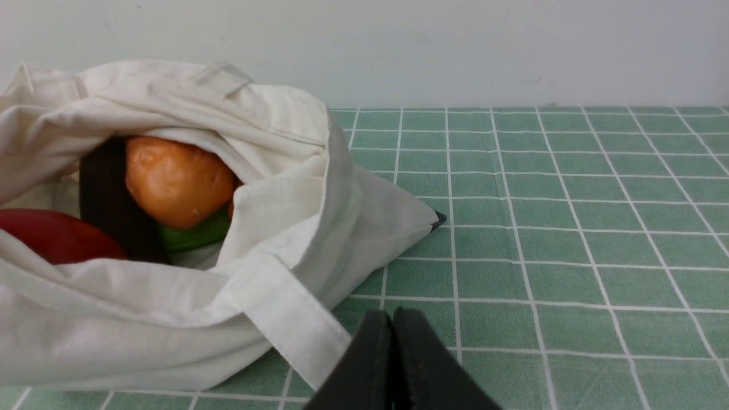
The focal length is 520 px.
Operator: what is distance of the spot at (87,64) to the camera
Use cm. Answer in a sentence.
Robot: Along the camera's viewing axis, the spot at (87,64) is 58.3 centimeters out.
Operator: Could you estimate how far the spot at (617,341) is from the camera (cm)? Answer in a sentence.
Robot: The spot at (617,341) is at a depth of 32.3 centimeters.
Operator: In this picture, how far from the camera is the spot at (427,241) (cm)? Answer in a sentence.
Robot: The spot at (427,241) sits 40.6 centimeters from the camera.
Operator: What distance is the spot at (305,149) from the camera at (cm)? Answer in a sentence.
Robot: The range from the camera to the spot at (305,149) is 28.8 centimeters.
